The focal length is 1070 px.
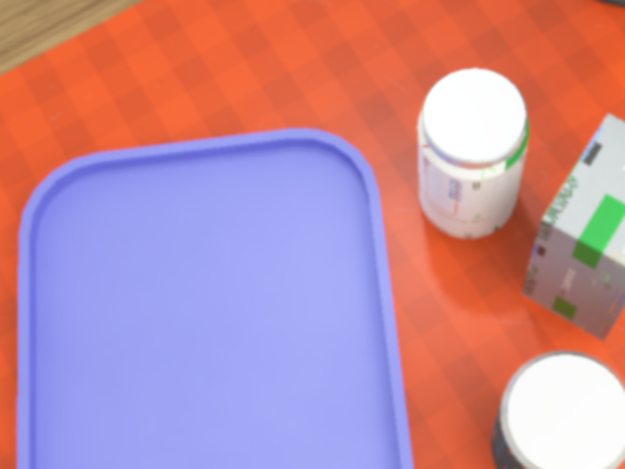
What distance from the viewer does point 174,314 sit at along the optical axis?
2.423 ft

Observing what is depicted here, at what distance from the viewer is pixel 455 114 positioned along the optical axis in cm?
63.0

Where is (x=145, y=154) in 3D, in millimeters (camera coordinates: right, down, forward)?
(-118, -57, 766)

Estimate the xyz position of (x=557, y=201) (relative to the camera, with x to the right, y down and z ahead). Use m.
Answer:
(0.136, -0.018, 0.591)

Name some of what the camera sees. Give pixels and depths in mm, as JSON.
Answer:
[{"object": "box", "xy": [607, 225], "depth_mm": 583}, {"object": "tray", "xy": [209, 375], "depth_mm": 721}, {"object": "jar", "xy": [471, 153], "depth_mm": 621}, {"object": "can", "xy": [562, 428], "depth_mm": 580}]

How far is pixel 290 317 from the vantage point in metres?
0.729

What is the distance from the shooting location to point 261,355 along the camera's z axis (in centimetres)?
72.2

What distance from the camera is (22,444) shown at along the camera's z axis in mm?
703

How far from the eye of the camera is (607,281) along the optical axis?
1.997 ft

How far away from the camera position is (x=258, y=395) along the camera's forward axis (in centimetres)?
71.3

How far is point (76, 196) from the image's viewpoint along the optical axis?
30.58 inches
